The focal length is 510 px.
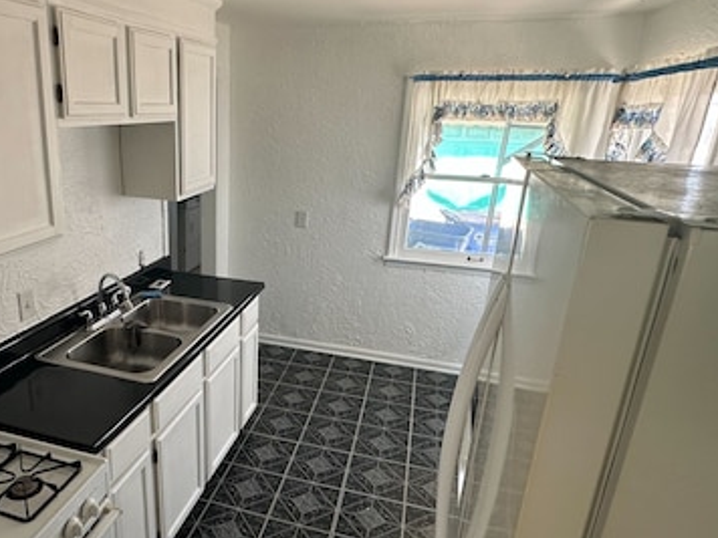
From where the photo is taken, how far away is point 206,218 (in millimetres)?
3403

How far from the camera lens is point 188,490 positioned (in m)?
2.06

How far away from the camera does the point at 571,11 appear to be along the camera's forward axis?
3.08 metres

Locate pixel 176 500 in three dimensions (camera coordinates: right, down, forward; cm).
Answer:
(-74, 94, 194)

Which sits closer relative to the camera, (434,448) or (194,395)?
(194,395)

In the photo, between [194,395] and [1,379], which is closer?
[1,379]

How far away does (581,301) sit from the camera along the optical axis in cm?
61

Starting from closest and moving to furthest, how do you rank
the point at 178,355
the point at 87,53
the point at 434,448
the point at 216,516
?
the point at 87,53 → the point at 178,355 → the point at 216,516 → the point at 434,448

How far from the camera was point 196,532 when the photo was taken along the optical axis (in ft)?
6.96

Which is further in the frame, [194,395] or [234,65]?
[234,65]

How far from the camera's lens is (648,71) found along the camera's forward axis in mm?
2856

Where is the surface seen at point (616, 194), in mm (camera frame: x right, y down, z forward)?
(322, -97, 761)

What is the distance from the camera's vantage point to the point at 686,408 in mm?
613

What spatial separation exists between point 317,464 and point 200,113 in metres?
1.89

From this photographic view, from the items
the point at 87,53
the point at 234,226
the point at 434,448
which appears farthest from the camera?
the point at 234,226

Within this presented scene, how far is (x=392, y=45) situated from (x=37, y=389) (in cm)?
283

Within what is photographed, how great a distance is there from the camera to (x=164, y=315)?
2.39 m

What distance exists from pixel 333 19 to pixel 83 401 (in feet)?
8.68

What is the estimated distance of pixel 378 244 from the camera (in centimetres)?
367

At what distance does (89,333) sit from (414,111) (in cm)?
239

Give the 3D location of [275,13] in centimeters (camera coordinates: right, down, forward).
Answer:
(-50, -147, 289)

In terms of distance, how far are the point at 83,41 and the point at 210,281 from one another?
141 centimetres

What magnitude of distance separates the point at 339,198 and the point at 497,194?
100 centimetres
